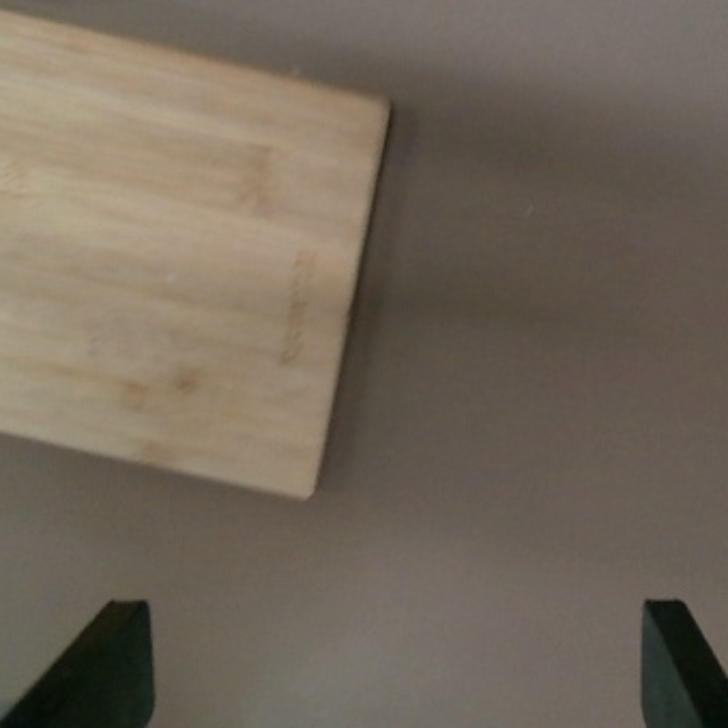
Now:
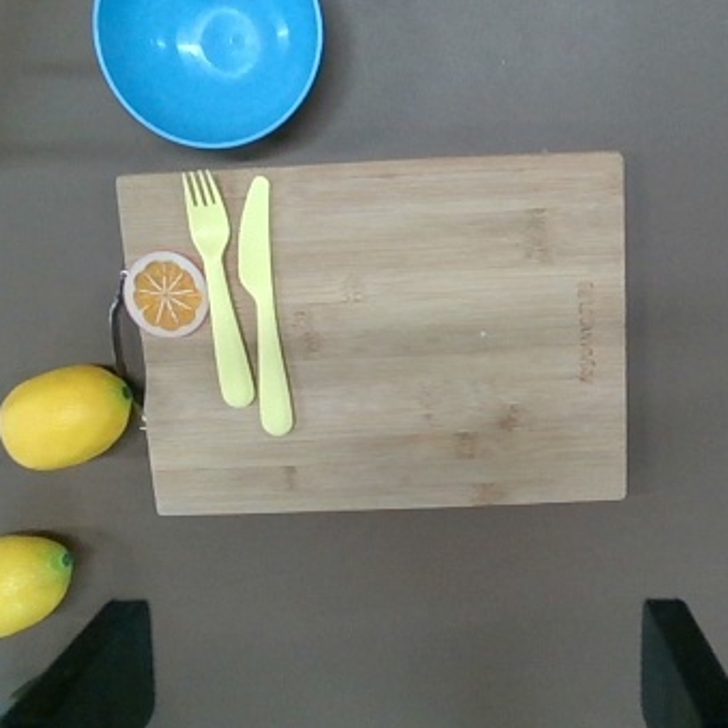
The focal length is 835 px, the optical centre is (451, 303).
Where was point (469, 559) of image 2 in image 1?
[128, 509]
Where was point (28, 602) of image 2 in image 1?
out of view
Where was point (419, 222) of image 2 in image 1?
[110, 120]
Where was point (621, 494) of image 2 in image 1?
[307, 493]
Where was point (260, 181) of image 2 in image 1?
out of view
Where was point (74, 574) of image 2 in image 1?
out of view
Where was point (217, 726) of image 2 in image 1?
out of view
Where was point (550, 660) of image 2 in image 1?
[203, 627]
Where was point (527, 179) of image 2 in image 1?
[257, 104]
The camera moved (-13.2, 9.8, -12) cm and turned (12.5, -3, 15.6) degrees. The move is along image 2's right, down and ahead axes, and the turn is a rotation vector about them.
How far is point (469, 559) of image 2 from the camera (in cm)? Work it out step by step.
Match in image 1: (128, 509)
Lens distortion: small
With the camera's turn undone = (128, 509) rotated by (-12.5, 3, -15.6) degrees = (247, 792)
Parallax in y = 792 - 559 = 233 px
Pixels from centre = 792 - 303 = 489 px
Depth = (focal length · move down - pixels from centre · move ahead) / parallax = (835 · 9.8 - 489 · (-12)) / 233 = (8183 - (-5868)) / 233 = 14051 / 233 = 60.3 cm
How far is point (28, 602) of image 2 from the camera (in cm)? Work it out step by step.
Match in image 1: out of view, so can't triangulate
Depth by eye ≈ 55.8 cm
